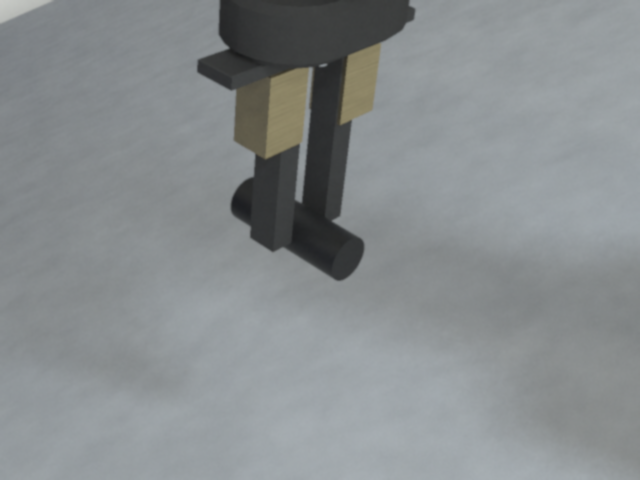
Q1. Report the depth value at the cylinder @ [310, 236].
A1. about 17.9 inches

Q2. From where this photo was taken, how far away is the spot at [564, 210]?
A2. about 30.7 inches

Q3. Find the distance between the spot at [273, 161] and the camera.
A3. about 17.0 inches

Q4. Now find how far the cylinder @ [310, 236] is from the spot at [558, 26].
A4. about 32.4 inches

